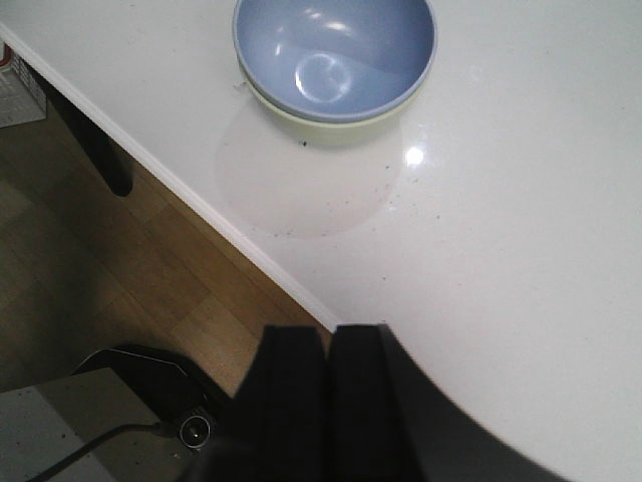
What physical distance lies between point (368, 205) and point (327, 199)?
3.0cm

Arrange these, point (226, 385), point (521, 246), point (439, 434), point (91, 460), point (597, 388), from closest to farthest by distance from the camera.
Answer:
point (439, 434) → point (597, 388) → point (521, 246) → point (91, 460) → point (226, 385)

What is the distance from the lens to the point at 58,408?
67.2 cm

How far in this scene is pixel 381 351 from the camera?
0.333ft

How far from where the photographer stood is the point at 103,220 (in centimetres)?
124.1

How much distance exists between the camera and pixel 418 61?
34.2cm

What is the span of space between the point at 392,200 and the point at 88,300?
101.1 centimetres

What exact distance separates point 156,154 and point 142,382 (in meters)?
0.713

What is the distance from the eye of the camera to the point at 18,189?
4.206ft

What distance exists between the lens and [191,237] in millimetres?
1216

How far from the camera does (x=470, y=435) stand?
7.7 centimetres

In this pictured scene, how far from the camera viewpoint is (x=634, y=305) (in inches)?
12.96

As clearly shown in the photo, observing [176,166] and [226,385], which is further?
[226,385]

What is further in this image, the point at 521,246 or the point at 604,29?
the point at 604,29

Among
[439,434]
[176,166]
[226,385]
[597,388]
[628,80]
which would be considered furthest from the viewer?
[226,385]

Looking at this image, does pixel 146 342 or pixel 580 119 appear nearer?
pixel 580 119

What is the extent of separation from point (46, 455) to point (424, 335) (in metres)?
0.513

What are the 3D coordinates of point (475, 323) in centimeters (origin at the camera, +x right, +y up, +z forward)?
(10.3, -6.2, 32.4)

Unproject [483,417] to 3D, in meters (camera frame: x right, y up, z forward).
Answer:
(0.100, -0.113, 0.301)

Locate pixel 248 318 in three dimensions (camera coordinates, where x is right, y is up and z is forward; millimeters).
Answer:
(-160, -206, 1138)

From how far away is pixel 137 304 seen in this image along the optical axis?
3.792ft

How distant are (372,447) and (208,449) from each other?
2.5 cm

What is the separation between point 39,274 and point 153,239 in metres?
0.274
